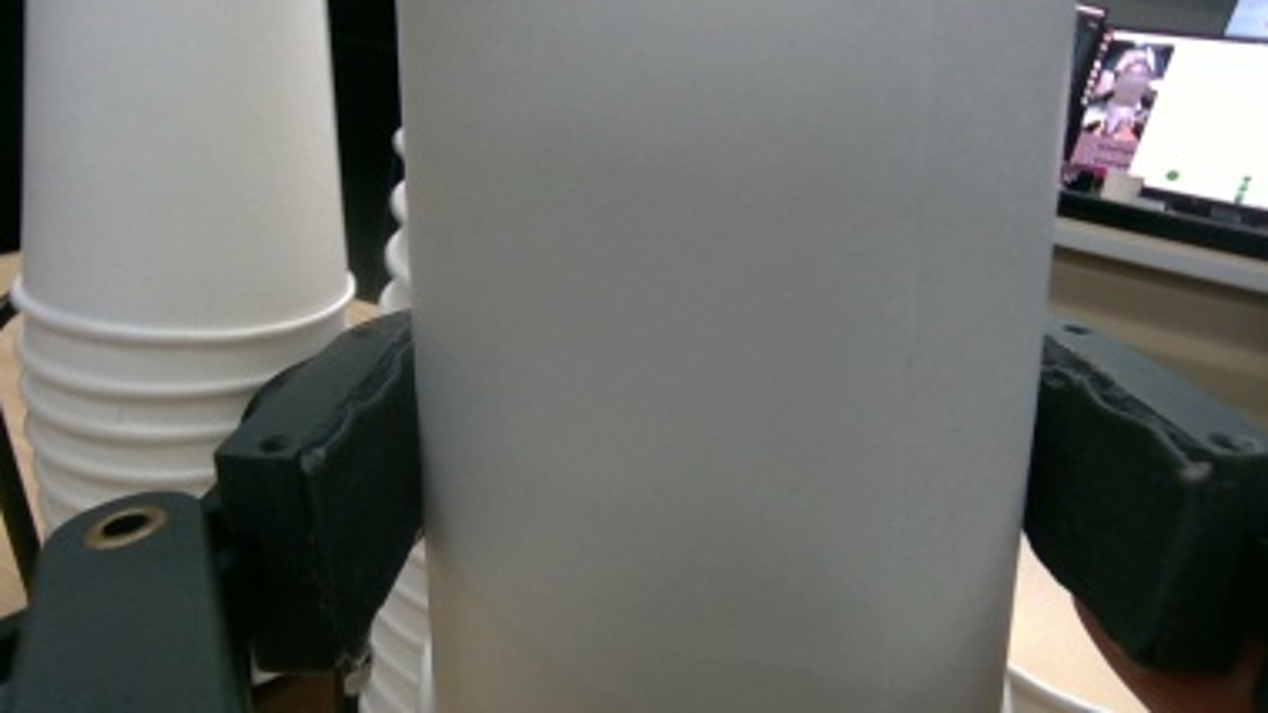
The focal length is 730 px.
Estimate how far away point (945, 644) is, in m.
0.070
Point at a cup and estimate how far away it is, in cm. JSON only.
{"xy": [731, 246], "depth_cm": 5.8}
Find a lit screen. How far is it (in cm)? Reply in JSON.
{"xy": [1232, 125], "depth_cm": 159.6}
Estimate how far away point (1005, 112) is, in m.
0.059
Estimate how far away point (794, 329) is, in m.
0.059
